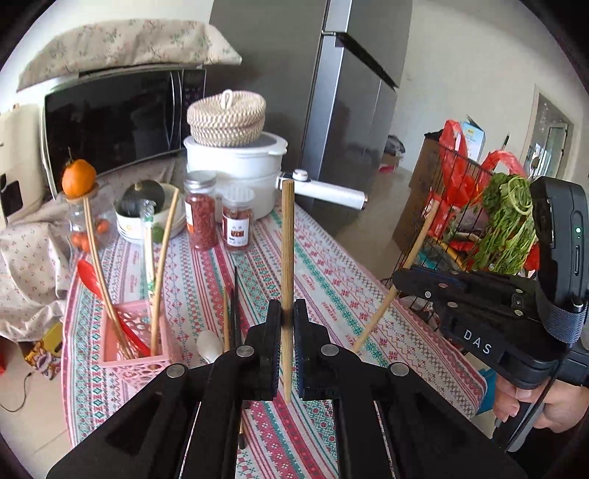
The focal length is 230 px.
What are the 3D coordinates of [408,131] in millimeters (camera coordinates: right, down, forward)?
(1476, -1437, 2221)

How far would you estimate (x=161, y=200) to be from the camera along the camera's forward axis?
40.7cm

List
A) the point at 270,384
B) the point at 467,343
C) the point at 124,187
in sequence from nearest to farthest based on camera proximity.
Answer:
the point at 270,384 < the point at 467,343 < the point at 124,187

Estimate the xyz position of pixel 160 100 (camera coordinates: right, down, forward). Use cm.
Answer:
(-32.4, -37.6, 41.5)

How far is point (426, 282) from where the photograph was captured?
16.6 cm

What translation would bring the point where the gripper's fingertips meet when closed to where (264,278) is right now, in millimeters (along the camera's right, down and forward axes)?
(-41, 17, 266)

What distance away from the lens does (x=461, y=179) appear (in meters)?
0.309

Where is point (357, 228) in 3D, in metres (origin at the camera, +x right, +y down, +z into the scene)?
(0.390, -0.115, 1.229)

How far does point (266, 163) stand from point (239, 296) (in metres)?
0.262

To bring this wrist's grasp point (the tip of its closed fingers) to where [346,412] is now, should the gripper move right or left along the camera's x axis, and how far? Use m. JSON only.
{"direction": "right", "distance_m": 0.016}

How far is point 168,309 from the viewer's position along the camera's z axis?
30.6cm

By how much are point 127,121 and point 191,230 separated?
342mm

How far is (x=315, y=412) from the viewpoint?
0.221m

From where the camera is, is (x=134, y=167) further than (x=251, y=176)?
Yes

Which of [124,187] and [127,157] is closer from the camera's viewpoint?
[127,157]

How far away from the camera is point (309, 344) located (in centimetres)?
8.2

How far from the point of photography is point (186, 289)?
1.134ft

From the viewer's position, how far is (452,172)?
0.320 metres

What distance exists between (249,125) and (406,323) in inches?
18.05

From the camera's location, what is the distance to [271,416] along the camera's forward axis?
21.2 centimetres

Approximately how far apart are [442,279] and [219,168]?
0.398 metres

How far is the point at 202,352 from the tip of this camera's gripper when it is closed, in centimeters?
19.3

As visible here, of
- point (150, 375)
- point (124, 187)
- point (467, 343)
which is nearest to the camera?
point (467, 343)

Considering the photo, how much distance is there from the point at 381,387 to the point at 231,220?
0.357 metres

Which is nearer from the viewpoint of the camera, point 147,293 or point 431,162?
point 147,293

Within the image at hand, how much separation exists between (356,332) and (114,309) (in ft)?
1.090

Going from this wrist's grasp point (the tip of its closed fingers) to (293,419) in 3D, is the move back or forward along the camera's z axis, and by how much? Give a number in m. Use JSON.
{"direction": "forward", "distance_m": 0.081}
